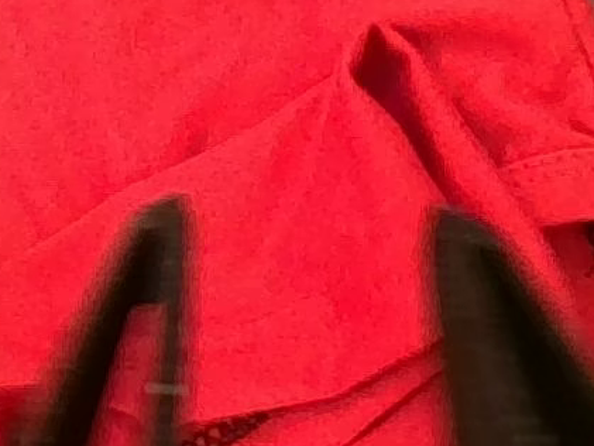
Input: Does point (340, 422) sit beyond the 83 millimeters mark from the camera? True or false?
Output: true
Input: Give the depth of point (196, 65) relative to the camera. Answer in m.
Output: Close to 0.202 meters.
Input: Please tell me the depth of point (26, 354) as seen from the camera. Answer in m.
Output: I'd estimate 0.180 meters.
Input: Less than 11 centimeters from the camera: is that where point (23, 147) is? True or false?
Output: false
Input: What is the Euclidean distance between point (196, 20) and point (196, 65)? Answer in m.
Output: approx 0.010 meters
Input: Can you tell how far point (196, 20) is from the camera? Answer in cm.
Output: 20.3 centimeters from the camera.
